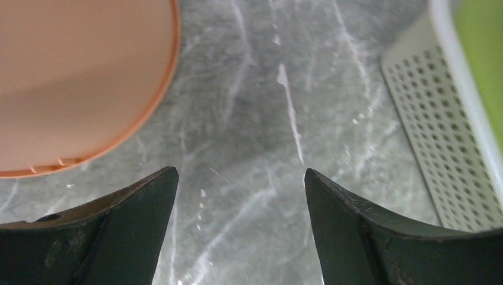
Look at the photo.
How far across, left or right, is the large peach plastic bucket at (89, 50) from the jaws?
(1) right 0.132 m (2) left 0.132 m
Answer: 2
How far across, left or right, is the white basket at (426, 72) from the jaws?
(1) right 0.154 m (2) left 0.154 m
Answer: 1
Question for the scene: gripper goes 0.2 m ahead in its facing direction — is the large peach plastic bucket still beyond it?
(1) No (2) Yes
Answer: 1
